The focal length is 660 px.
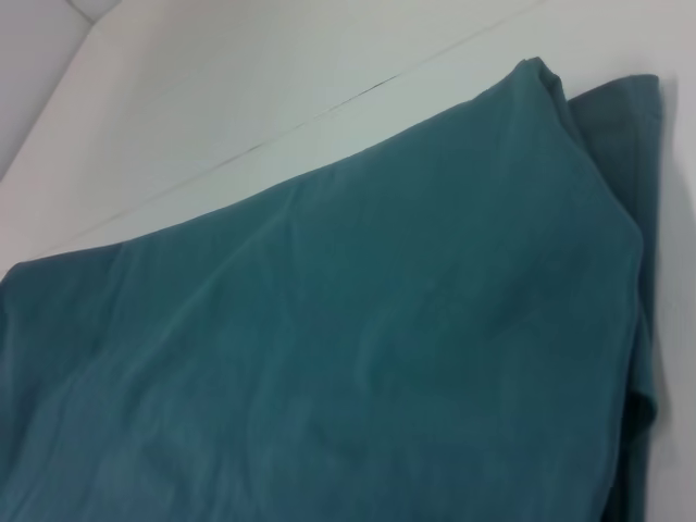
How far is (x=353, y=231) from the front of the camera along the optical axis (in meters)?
0.34

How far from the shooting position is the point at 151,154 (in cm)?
66.5

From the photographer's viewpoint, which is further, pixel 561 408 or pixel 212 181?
pixel 212 181

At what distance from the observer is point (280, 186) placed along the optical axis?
41.6 centimetres

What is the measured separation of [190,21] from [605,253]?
0.74 m

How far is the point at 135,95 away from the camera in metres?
0.82

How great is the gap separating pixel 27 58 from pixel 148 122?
19.46 inches

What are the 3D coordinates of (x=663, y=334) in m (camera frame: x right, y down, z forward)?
(0.107, 0.024, 0.230)

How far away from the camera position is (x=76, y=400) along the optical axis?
404 mm

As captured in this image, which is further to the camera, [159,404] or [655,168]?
[159,404]

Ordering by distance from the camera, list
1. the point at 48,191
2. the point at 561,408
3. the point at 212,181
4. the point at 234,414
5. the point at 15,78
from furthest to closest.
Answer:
the point at 15,78, the point at 48,191, the point at 212,181, the point at 234,414, the point at 561,408

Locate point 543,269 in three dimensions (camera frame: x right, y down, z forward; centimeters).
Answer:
(7.3, 0.2, 25.5)

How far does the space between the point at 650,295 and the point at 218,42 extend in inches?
24.24

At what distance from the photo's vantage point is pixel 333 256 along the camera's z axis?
34.0cm

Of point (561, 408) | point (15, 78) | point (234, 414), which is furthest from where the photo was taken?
point (15, 78)

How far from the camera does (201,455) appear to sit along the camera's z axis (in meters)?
0.32

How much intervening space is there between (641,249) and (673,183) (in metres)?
0.04

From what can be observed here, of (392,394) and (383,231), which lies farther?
(383,231)

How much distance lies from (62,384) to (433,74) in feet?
1.03

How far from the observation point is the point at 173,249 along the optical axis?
45.9 centimetres

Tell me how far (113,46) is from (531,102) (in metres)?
0.89

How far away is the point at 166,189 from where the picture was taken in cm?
59.1

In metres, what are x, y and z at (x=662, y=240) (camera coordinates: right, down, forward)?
(0.117, -0.009, 0.251)
